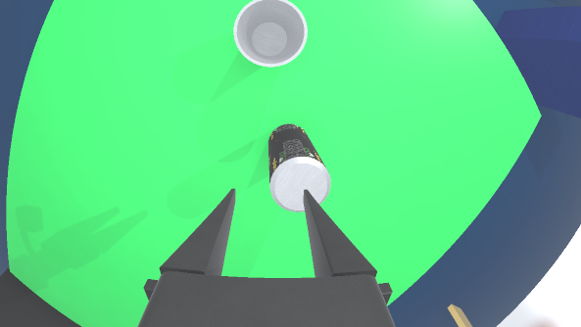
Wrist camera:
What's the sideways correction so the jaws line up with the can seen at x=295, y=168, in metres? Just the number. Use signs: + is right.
+0.021
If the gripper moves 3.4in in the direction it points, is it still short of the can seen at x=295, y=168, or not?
Nope
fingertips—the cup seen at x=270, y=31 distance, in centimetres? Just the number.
21.3
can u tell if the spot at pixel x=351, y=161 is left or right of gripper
right
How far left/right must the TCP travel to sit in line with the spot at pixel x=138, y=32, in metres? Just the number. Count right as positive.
-0.173
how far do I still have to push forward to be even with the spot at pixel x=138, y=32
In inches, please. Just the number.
6.8
